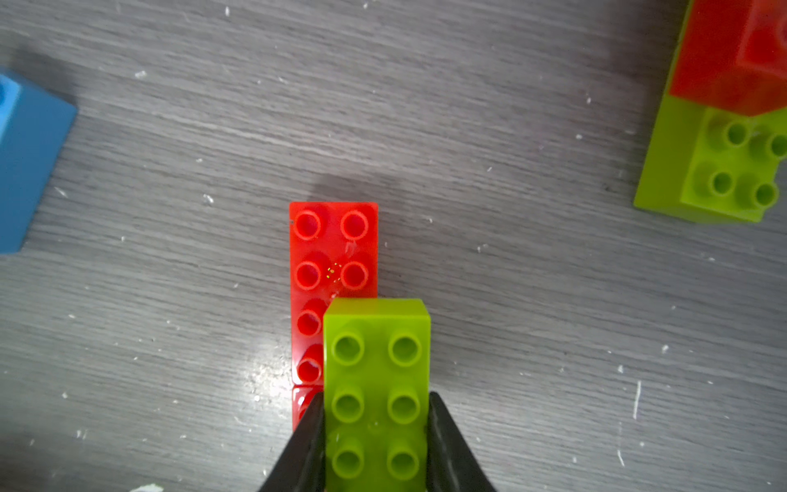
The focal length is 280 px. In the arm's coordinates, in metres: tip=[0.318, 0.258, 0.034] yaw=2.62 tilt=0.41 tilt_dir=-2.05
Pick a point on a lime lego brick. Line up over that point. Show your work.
Lime lego brick: pixel (376, 375)
Where the gripper would land: (380, 405)
Gap right in the image ≈ -0.001 m
Gap up in the image ≈ 0.018 m
Image right, in the arm's axes = (cos(yaw), sin(yaw)) = (cos(2.62), sin(2.62)) = (-0.867, 0.498)
Image up, in the arm's axes = (-sin(yaw), cos(yaw)) = (-0.498, -0.867)
Move = gap right × image right + gap up × image up = -0.001 × (-0.867, 0.498) + 0.018 × (-0.498, -0.867) = (-0.008, -0.016) m
Target = tip + move = (0.318, 0.258) + (-0.008, -0.016) = (0.310, 0.242) m
Distance to move = √((-0.008)² + (-0.016)²) = 0.018 m
Lined up before the move (within 0.02 m)? 0.018 < 0.02, so yes
